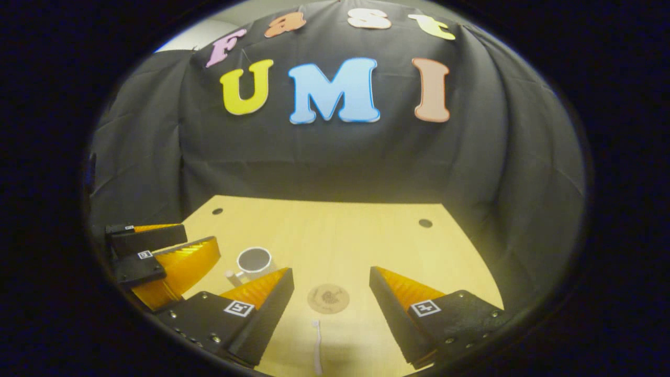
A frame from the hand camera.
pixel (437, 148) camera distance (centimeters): 56
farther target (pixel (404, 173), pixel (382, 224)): pixel (404, 173)
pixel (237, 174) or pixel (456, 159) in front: pixel (456, 159)
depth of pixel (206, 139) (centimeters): 59
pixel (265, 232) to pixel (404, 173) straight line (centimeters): 56
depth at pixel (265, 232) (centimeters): 47
